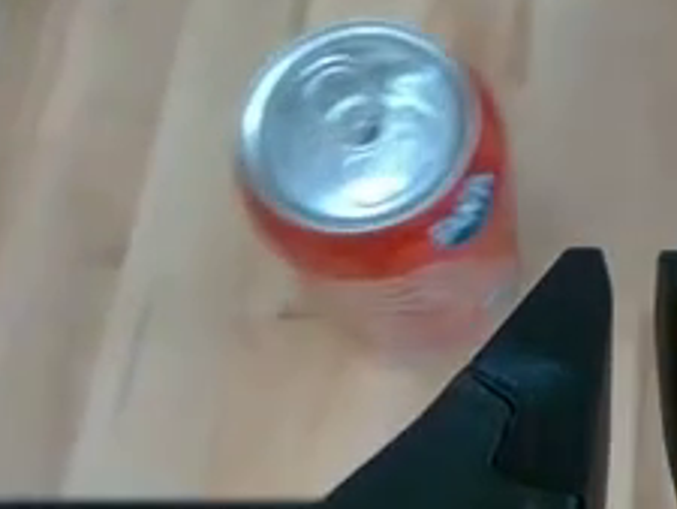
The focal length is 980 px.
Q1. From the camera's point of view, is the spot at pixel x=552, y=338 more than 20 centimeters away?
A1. nope

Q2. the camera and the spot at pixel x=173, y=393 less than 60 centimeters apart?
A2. yep

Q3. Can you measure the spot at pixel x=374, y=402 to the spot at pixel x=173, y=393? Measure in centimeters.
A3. 6.6 centimeters

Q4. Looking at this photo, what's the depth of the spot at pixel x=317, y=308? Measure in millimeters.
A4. 343 millimeters

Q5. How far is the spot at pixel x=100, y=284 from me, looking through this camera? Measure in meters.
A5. 0.362 meters

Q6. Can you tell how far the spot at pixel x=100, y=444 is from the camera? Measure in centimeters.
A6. 34.5 centimeters

